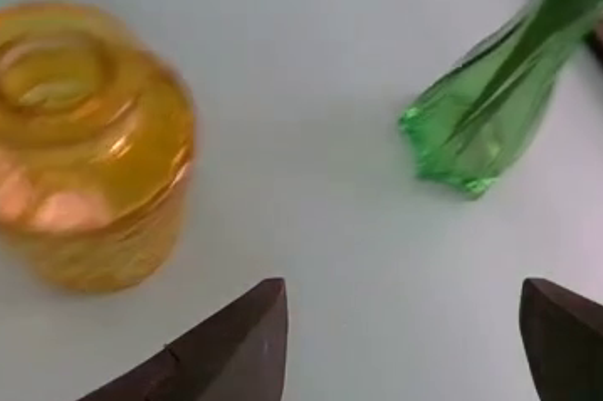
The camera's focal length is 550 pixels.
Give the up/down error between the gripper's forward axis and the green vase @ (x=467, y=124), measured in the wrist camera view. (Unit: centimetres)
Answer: 0.5cm up
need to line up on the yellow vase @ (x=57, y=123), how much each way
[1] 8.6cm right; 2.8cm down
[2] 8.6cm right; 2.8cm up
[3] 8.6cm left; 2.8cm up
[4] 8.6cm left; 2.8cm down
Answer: [3]
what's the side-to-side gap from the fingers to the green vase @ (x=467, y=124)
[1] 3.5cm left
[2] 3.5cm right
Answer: [2]
